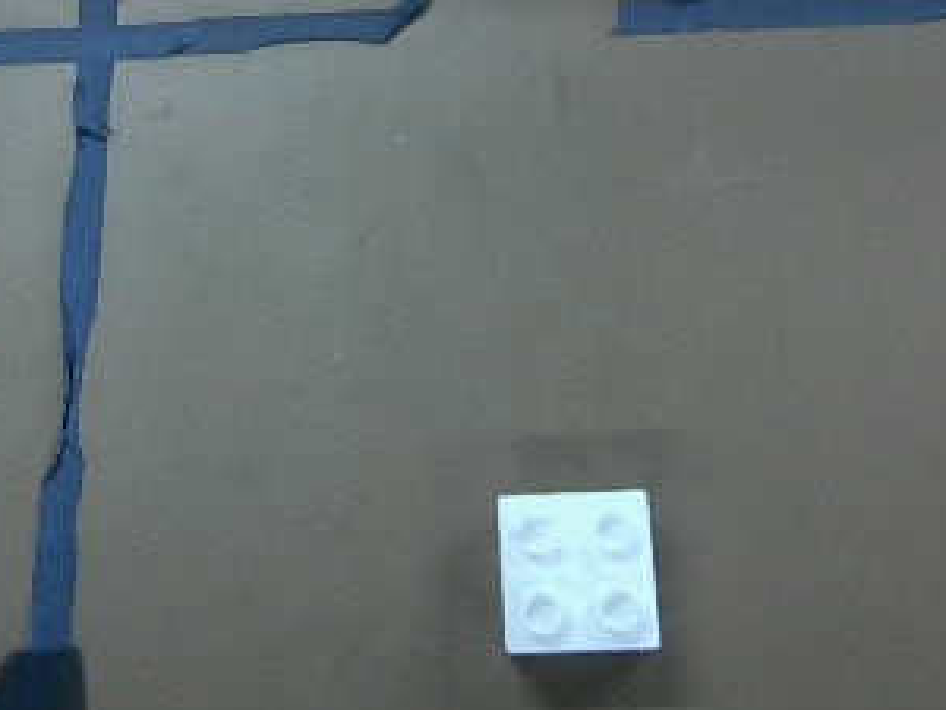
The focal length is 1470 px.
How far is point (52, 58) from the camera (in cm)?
37.9
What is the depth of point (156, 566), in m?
0.332
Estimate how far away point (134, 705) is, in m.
0.322
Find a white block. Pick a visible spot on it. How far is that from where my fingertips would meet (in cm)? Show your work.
Where the fingertips would meet: pixel (524, 680), depth ≈ 16.0 cm
White block: pixel (575, 547), depth ≈ 30.6 cm
Ahead = object depth - fingertip depth = 30.6 - 16.0 = 14.6 cm
Right of the fingertips ≈ 2.1 cm
Down from the fingertips ≈ 2.5 cm
Total distance = √(ahead² + right² + down²) = √(14.6² + 2.1² + 2.5²) = 15.0 cm
